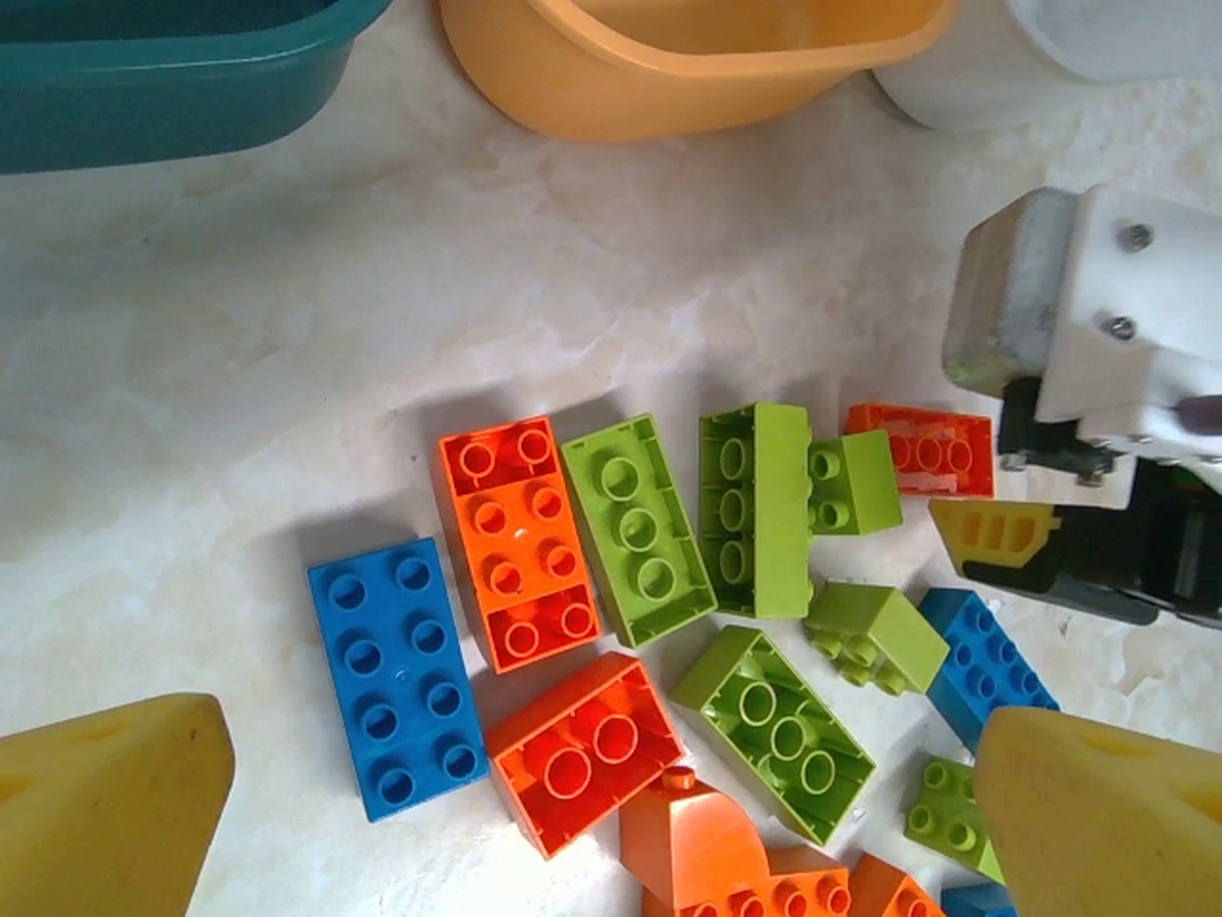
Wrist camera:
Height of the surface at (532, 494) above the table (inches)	1
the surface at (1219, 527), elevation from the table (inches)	4
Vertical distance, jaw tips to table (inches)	5
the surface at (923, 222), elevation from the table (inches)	0
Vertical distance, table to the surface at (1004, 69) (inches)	2
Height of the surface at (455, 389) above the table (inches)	0
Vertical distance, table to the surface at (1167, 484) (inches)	4
